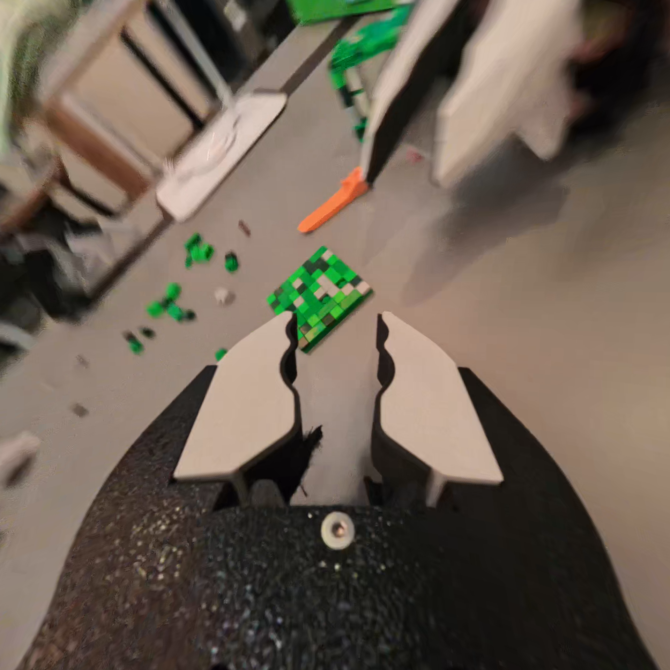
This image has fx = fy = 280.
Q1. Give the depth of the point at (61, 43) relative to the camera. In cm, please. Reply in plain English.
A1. The point at (61, 43) sits 27.6 centimetres from the camera.

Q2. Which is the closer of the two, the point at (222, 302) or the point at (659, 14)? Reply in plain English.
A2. For the point at (222, 302) versus the point at (659, 14), closer to the camera is the point at (659, 14).

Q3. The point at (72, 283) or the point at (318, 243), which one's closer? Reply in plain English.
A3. The nearer to the camera, of the point at (318, 243) and the point at (72, 283), is the point at (318, 243).

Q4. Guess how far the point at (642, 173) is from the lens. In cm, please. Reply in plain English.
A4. The camera sees the point at (642, 173) at a depth of 14.5 centimetres.

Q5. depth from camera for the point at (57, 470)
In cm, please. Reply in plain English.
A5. The point at (57, 470) sits 27.0 centimetres from the camera.

